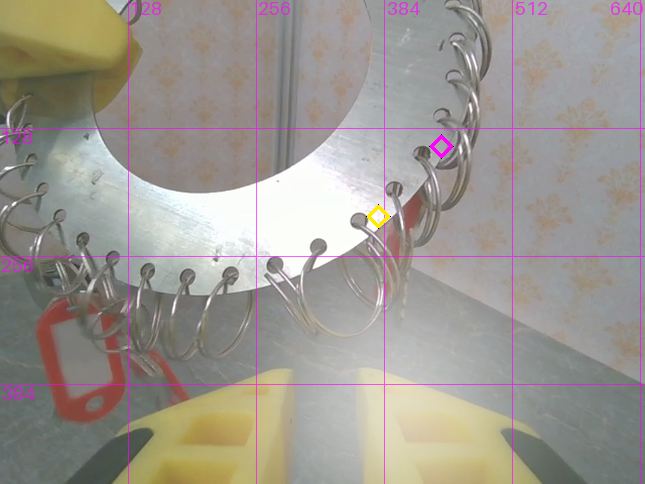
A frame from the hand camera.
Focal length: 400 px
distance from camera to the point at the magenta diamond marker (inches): 3.8
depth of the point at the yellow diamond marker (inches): 3.7
